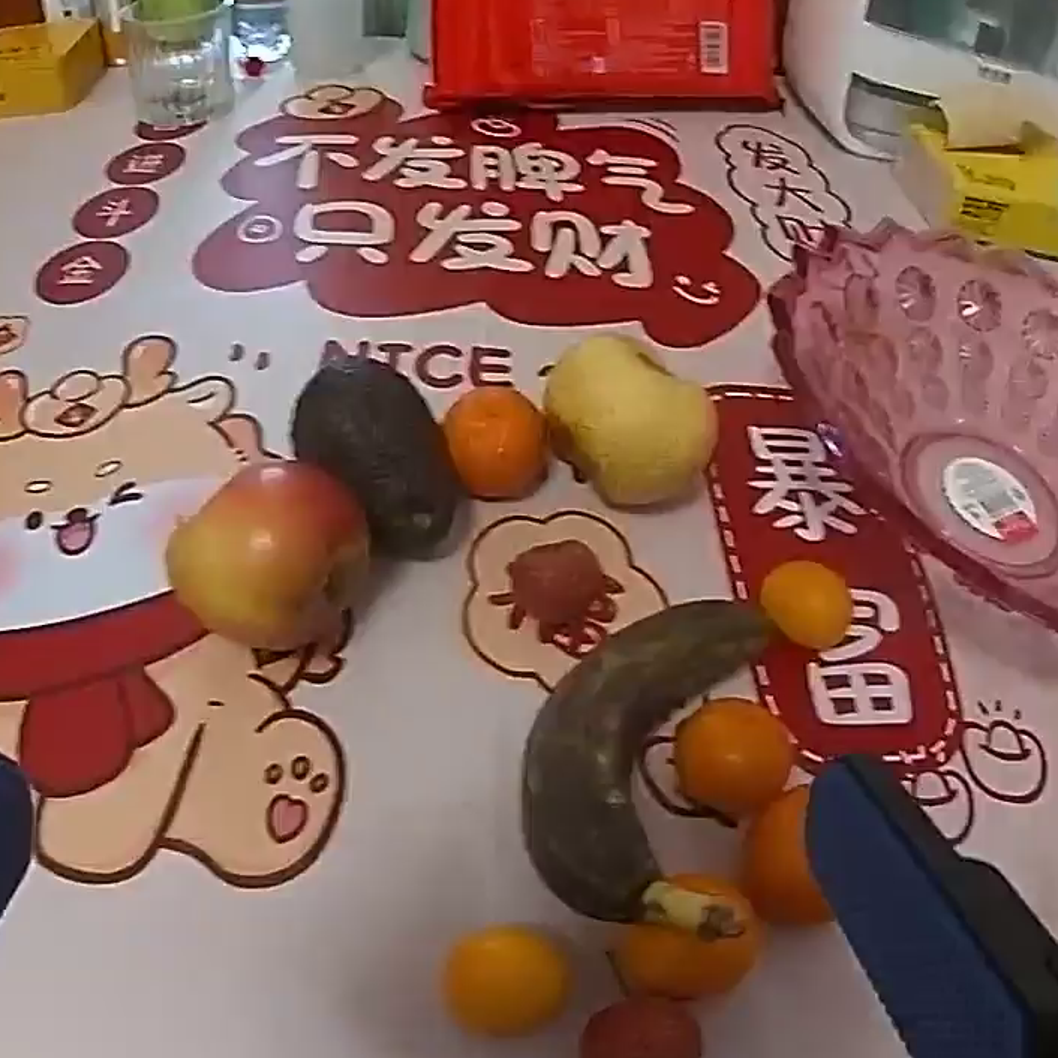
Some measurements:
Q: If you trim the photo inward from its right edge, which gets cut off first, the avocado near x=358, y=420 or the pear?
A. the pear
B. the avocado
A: A
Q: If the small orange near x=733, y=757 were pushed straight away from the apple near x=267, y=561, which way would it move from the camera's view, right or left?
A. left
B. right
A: B
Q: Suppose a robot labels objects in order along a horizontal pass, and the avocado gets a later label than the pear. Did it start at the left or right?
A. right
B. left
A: A
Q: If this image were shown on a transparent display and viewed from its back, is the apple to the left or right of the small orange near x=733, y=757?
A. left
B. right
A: B
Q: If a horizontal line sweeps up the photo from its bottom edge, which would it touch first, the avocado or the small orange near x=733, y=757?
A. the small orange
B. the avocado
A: A
